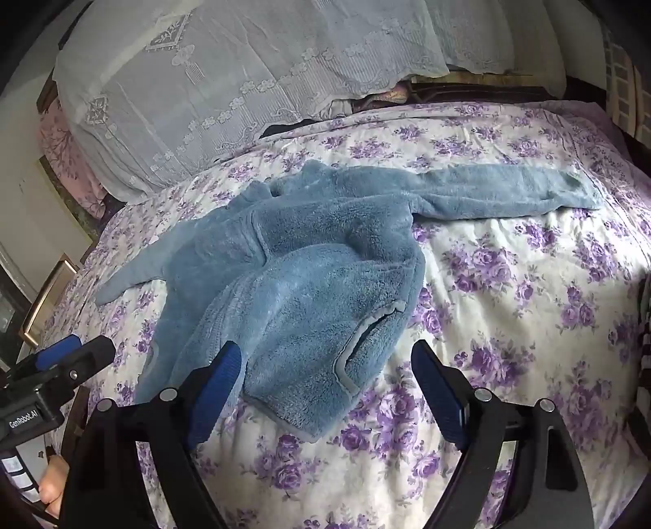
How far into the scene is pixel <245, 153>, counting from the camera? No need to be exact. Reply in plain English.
Measured from the camera, pixel <245, 153> is 67 cm away.
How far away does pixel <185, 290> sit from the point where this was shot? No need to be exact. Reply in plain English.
In this image, the depth of pixel <185, 290> is roughly 31 cm.
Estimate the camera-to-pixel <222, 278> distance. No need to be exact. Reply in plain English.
Pixel <222, 278> has a depth from the camera of 30 cm.
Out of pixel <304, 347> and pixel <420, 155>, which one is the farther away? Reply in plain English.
Checking pixel <304, 347> against pixel <420, 155>, the farther from the camera turns out to be pixel <420, 155>.
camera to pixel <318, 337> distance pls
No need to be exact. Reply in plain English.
The distance between the lens and pixel <318, 337> is 19 cm.
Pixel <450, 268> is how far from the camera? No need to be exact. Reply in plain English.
Looking through the camera, pixel <450, 268> is about 22 cm away.
